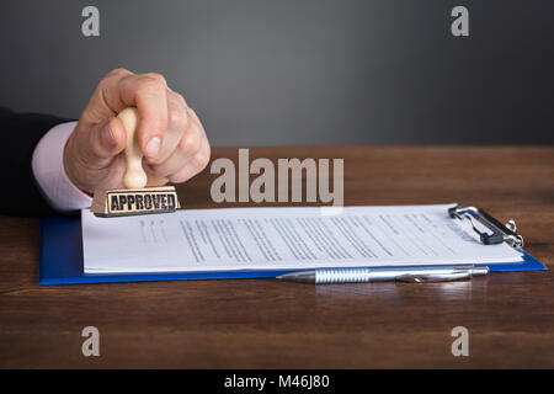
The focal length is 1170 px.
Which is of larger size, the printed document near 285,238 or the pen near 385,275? The printed document.
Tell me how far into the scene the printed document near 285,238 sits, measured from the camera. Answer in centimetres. 78.1 centimeters.
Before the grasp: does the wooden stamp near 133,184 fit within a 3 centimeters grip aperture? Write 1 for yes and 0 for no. 0
